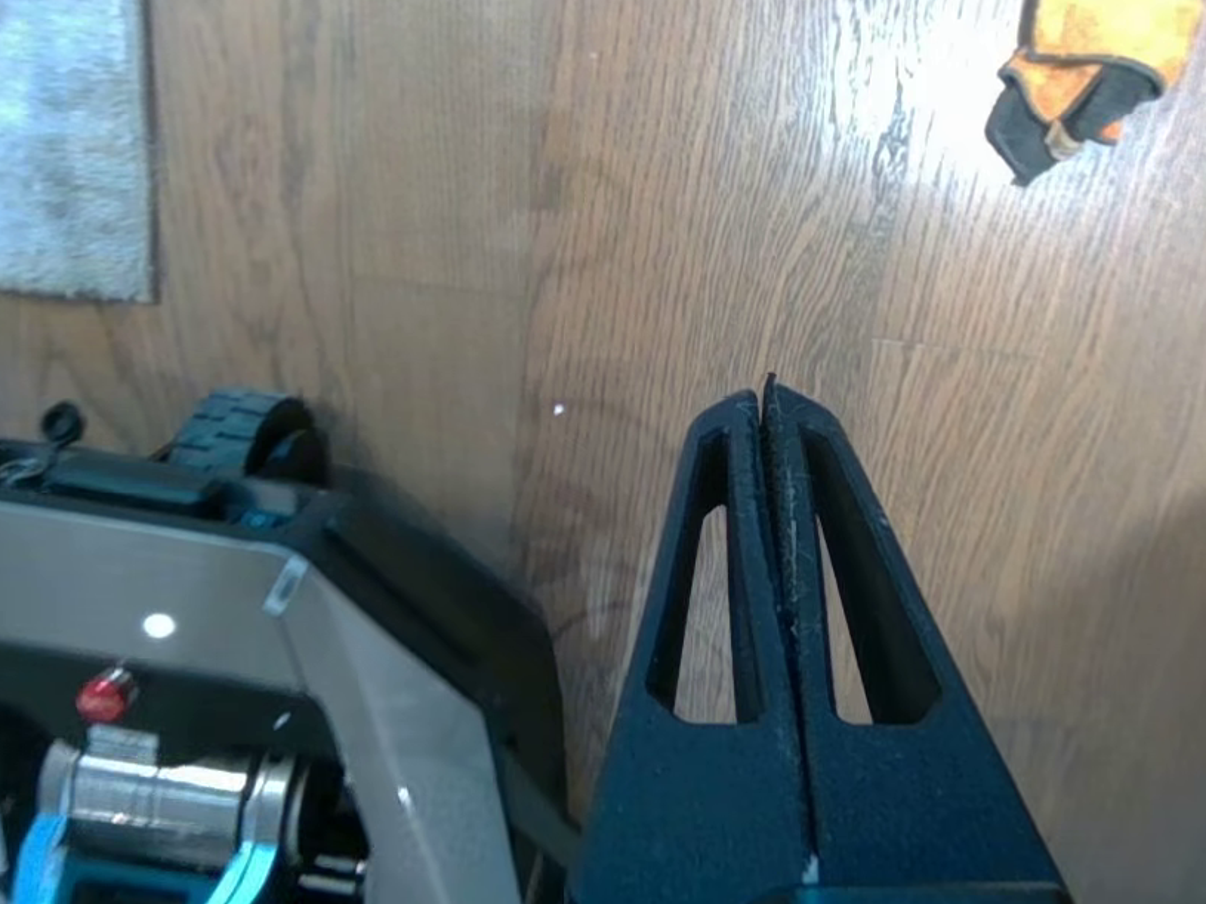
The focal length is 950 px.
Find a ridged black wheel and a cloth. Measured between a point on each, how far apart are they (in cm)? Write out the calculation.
Ridged black wheel: at (250, 437), depth ~ 63.3 cm
Cloth: at (1100, 62), depth ~ 58.0 cm
Difference across the image ~ 59.1 cm
Depth difference = 63.3 - 58.0 = 5.3 cm
Distance = sqrt(difference across the image**2 + depth difference**2) = sqrt(59.1**2 + 5.3**2) = 59.3 cm
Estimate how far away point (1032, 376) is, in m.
0.697
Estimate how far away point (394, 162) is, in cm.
66.7
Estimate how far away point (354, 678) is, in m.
0.531
